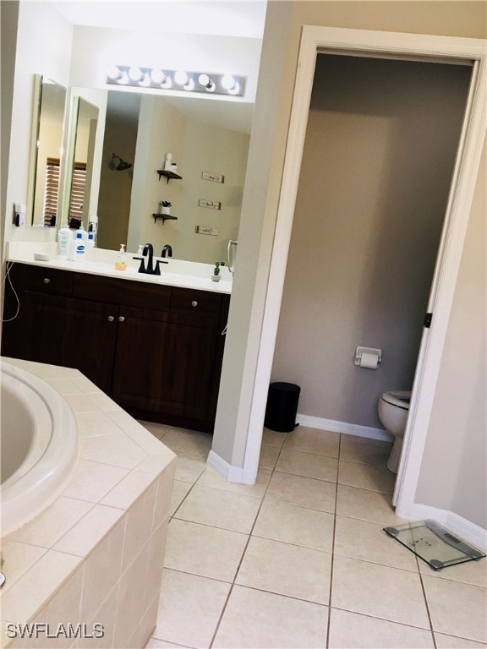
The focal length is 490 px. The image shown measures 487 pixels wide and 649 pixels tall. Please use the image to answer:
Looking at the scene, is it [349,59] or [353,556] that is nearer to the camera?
[353,556]

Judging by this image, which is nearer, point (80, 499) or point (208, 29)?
point (80, 499)

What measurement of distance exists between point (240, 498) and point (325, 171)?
2021 mm

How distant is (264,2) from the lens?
8.74 ft

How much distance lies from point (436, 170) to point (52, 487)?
9.29 feet

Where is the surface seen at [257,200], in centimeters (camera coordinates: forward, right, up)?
(223, 6, 56)

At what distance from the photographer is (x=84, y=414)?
1497 mm

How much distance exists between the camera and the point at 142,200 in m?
3.26

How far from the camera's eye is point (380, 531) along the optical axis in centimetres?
215

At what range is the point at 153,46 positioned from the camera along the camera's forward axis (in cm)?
320

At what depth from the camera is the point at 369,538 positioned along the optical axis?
208cm

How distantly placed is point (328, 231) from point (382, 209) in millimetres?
355

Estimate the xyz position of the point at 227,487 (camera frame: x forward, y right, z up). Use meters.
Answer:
(2.37, -0.07, -0.78)

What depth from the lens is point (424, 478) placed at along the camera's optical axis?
2.28m

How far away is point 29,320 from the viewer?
2943 mm

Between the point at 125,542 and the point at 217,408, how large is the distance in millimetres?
1414

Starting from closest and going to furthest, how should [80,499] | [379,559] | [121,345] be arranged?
[80,499], [379,559], [121,345]

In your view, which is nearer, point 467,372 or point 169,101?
point 467,372

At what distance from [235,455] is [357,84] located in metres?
2.32

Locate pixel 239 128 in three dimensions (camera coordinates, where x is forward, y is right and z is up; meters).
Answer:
(3.11, -0.02, 1.23)

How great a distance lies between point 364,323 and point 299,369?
53cm

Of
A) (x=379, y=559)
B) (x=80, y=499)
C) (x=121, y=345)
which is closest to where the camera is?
(x=80, y=499)

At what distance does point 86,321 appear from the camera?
2895 mm
